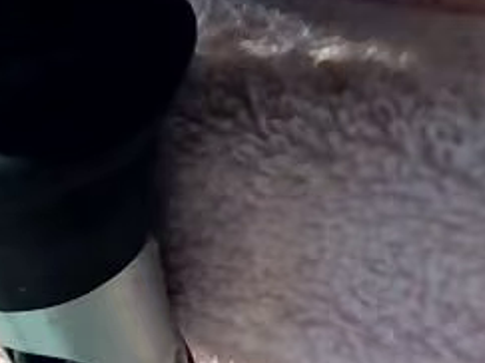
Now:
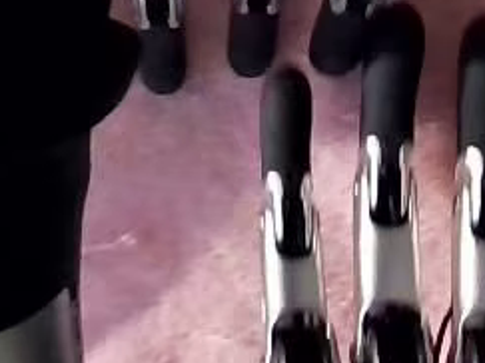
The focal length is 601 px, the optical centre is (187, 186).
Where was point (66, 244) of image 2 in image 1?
on the gripper
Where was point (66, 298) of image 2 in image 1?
on the gripper
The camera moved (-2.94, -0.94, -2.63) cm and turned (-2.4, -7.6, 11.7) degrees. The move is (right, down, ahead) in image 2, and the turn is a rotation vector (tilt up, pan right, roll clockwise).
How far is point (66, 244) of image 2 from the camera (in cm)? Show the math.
Same point in image 1: it moves with the camera, so can't triangulate
Depth ≈ 6.3 cm
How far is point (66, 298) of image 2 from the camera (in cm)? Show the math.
Same point in image 1: it moves with the camera, so can't triangulate
Depth ≈ 6.6 cm
